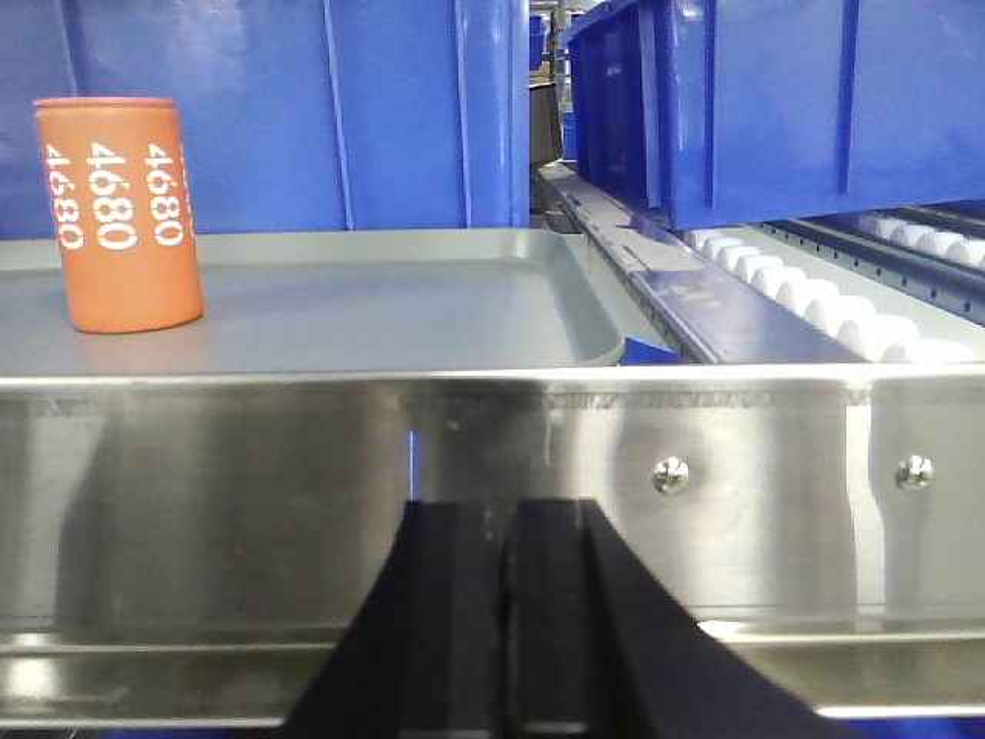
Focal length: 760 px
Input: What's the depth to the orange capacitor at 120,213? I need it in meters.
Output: 0.269 meters
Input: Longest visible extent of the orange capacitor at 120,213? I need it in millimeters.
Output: 83 millimeters
